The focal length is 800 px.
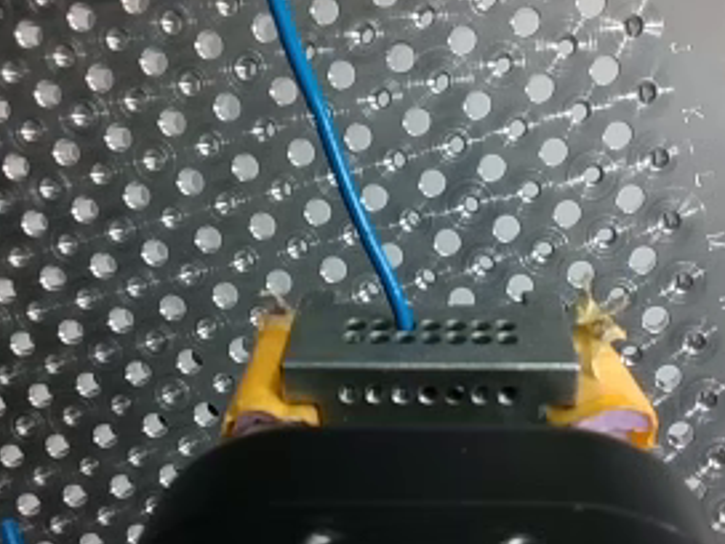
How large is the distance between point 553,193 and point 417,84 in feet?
0.18

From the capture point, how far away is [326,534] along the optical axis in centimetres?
7.3

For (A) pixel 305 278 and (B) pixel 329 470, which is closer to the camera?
(B) pixel 329 470

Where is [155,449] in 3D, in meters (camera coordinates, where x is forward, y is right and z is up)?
(0.299, -0.076, -0.065)

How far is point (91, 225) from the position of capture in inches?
11.40

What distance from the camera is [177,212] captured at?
28.2 centimetres

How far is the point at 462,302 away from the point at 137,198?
0.387ft

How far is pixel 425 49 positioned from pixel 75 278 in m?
0.15

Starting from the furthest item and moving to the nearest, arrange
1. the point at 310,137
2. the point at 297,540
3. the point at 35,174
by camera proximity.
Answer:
the point at 35,174 > the point at 310,137 > the point at 297,540

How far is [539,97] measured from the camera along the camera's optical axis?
0.25 meters

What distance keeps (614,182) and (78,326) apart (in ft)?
0.64

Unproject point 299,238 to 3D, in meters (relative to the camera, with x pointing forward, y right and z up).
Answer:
(0.274, -0.021, 0.011)

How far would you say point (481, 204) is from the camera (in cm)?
25.9

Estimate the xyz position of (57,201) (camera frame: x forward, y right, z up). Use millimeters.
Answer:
(291, -106, 25)

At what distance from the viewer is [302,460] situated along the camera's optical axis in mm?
82

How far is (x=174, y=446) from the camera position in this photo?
29.7 cm

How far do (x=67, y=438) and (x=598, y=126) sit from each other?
0.22 m

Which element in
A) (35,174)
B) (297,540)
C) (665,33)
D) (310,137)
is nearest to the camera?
(297,540)

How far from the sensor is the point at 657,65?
0.24 metres

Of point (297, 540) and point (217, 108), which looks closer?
point (297, 540)

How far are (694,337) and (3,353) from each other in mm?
245

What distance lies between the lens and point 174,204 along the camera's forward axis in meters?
0.28

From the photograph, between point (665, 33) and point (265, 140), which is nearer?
point (665, 33)
